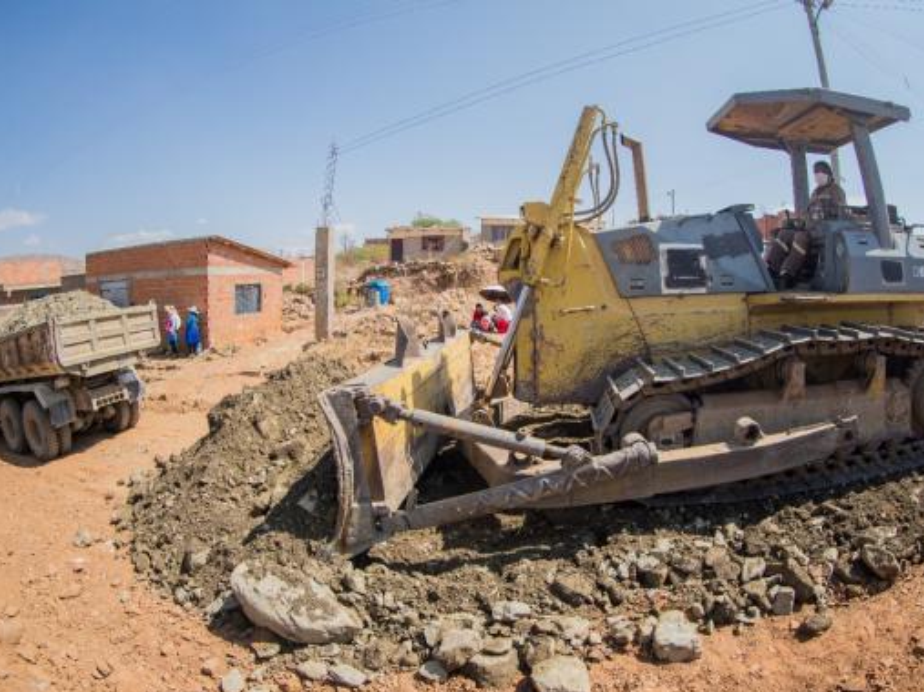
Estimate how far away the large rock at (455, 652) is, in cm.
390.4
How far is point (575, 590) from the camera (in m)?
4.414
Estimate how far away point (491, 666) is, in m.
3.824
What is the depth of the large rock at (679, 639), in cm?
391.6
